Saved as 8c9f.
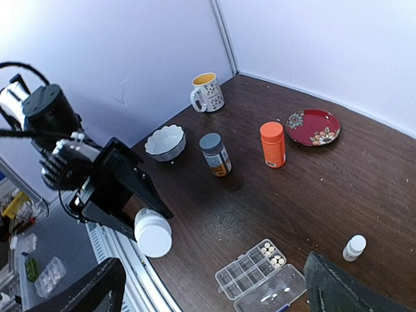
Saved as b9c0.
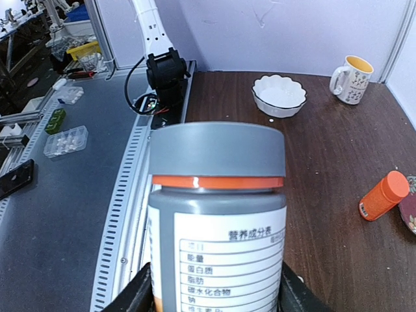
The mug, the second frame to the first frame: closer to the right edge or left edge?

left edge

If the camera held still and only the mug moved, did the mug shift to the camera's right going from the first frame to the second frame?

yes

